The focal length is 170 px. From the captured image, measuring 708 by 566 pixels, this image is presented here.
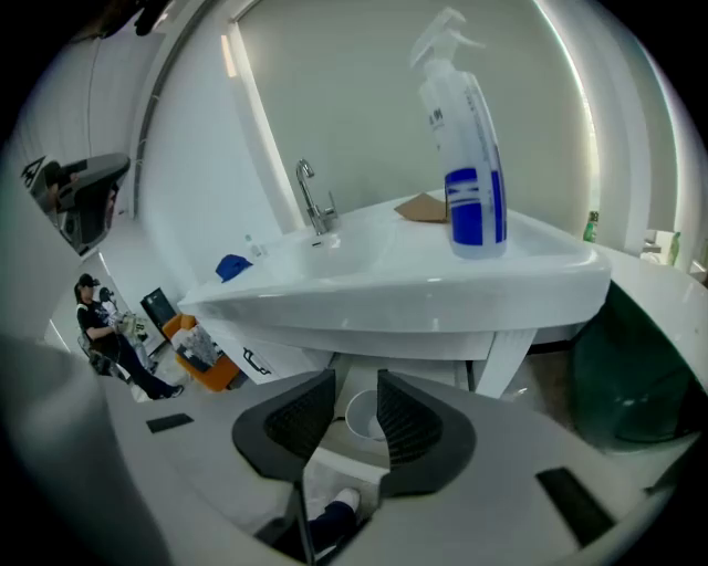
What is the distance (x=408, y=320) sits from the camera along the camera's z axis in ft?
0.408

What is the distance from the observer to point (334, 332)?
23.7 cm

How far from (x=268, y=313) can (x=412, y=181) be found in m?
0.709

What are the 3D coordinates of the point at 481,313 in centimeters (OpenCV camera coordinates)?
(8.8, 1.5, 9.9)

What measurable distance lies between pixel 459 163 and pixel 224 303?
1.197 ft

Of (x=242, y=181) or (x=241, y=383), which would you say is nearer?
(x=242, y=181)

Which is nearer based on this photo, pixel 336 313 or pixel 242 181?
pixel 336 313

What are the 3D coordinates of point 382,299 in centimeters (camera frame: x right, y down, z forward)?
(2.0, 0.6, 12.3)

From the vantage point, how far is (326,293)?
14.0 centimetres

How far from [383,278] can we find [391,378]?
69 millimetres

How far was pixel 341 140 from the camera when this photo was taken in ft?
1.878

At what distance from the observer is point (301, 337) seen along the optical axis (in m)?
0.278

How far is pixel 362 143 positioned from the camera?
558mm

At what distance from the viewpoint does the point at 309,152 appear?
2.079 ft

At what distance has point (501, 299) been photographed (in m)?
0.088

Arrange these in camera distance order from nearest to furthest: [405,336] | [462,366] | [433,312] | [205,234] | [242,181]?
[433,312] → [405,336] → [462,366] → [242,181] → [205,234]

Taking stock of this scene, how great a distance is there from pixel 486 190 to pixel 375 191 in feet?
2.124
